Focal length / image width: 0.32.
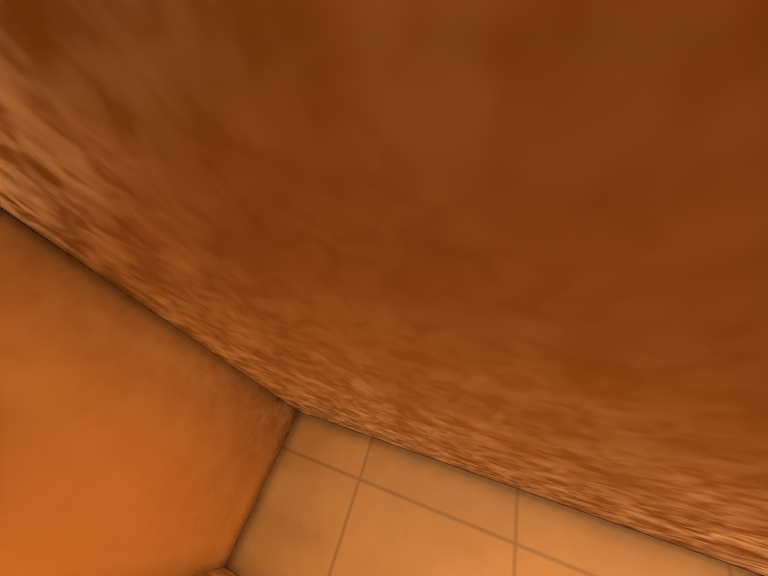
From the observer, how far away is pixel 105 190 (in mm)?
178

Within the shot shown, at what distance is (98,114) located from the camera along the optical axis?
127mm

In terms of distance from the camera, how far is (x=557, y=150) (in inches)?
3.13

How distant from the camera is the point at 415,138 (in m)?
0.090

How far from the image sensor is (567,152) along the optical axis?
7.9cm

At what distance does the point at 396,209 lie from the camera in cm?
11.5

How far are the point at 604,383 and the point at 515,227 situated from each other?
0.135 metres

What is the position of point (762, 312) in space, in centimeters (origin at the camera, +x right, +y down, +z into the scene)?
(13.6, 0.9, 9.9)

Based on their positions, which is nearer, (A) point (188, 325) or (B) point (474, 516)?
(A) point (188, 325)

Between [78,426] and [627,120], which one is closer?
[627,120]

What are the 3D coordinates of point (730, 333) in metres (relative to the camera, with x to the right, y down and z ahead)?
(0.139, 0.018, 0.110)

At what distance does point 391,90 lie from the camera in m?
0.081

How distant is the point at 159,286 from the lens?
0.301 meters

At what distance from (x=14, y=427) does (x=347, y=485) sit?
1.977 ft

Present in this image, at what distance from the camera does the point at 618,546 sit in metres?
0.548

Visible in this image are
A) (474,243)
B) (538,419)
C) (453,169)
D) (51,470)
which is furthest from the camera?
(51,470)

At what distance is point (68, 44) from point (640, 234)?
0.217m

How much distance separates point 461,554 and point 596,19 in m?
0.815

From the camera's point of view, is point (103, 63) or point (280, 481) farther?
point (280, 481)

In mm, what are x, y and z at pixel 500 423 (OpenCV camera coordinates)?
(126, 146, 296)

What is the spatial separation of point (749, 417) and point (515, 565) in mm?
641

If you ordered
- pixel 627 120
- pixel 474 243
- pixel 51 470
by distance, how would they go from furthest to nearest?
pixel 51 470, pixel 474 243, pixel 627 120

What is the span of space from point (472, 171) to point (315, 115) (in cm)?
5.7
